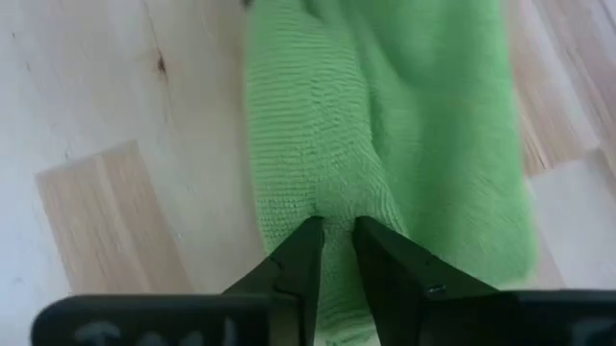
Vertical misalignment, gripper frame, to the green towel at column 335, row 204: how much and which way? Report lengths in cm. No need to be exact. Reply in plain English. Go 1 centimeter up.
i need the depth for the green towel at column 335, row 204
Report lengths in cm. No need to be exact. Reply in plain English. Roughly 11 centimeters from the viewpoint.
